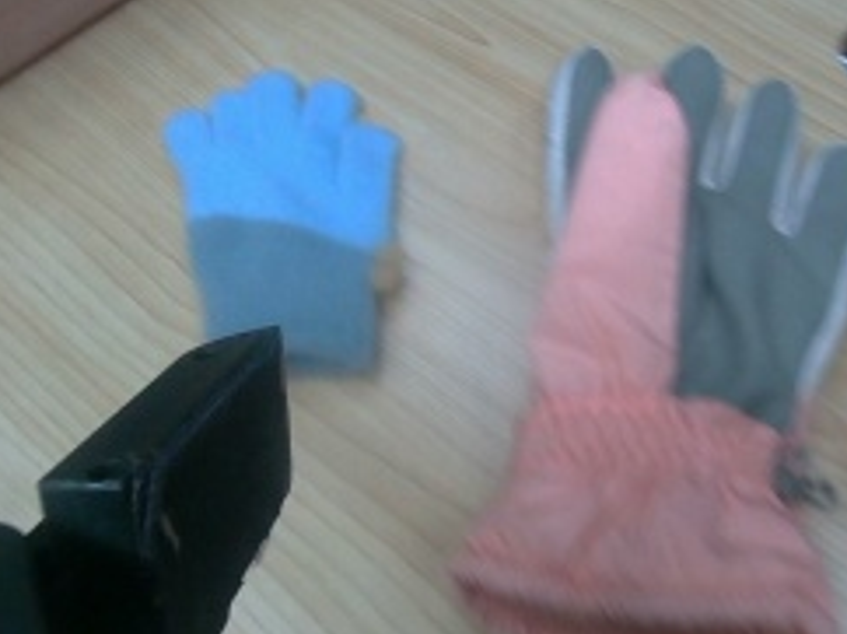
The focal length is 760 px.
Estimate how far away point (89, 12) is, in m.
0.320
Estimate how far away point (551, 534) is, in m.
0.180
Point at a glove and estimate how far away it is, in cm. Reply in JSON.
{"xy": [285, 166], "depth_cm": 27.6}
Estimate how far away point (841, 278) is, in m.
0.237
